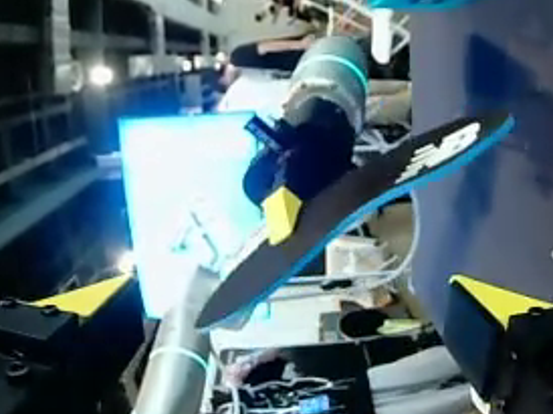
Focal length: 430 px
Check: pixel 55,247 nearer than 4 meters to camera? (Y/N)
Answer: N
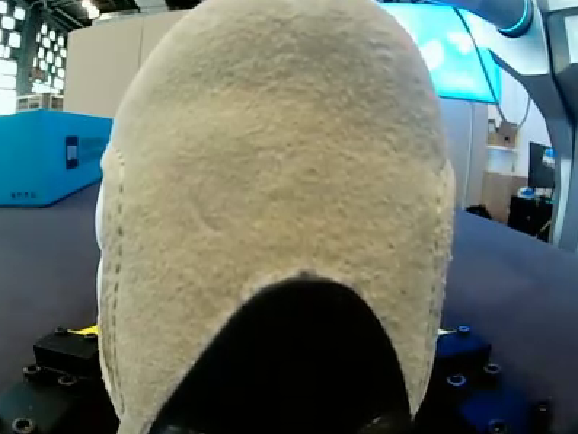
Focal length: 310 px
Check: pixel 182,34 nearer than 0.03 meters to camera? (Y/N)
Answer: N
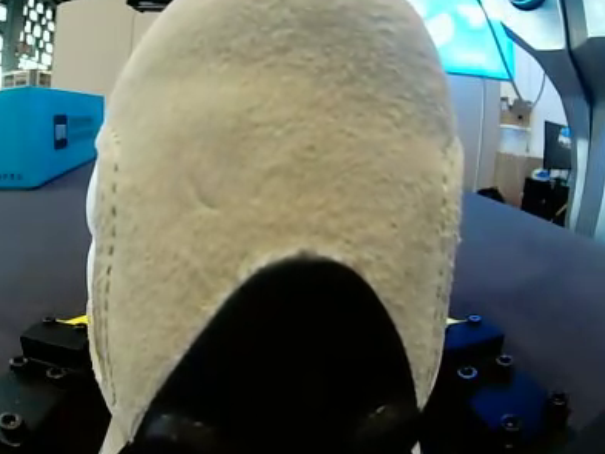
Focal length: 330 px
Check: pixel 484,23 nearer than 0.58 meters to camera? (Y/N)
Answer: N
